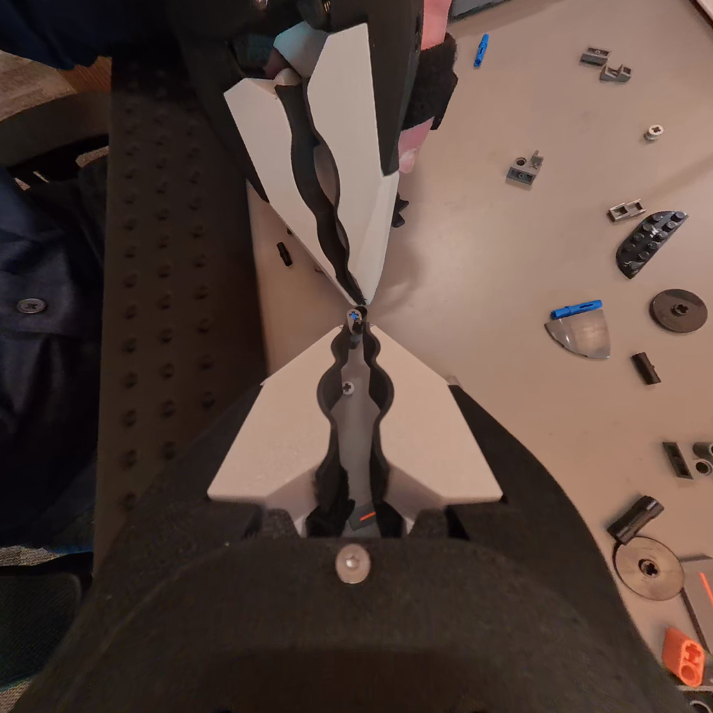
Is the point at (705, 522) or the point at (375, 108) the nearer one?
point at (375, 108)
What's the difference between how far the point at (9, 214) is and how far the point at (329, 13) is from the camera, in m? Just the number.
0.110
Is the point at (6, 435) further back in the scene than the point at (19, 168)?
No.
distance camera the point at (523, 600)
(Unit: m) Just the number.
0.045
